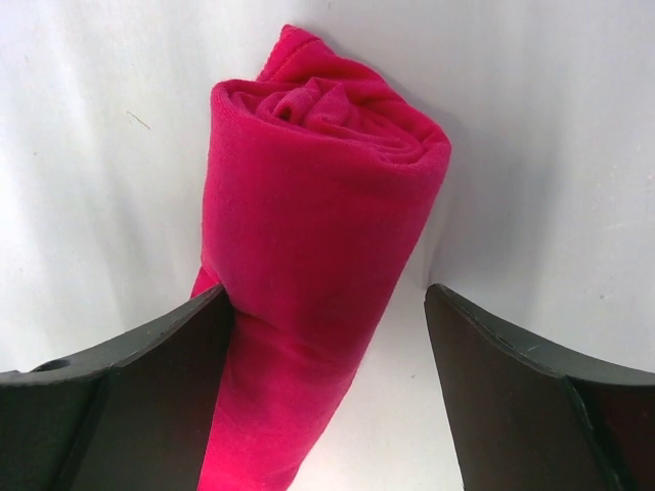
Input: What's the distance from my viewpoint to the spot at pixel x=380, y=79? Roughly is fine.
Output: ~13 centimetres
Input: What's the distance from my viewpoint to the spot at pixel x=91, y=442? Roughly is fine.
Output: ~6 centimetres
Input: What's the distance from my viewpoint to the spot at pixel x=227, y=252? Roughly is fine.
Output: ~12 centimetres
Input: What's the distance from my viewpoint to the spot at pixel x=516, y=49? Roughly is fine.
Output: ~12 centimetres
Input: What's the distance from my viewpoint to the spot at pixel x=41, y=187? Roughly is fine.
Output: ~24 centimetres
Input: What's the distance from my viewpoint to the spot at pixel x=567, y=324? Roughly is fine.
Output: ~14 centimetres
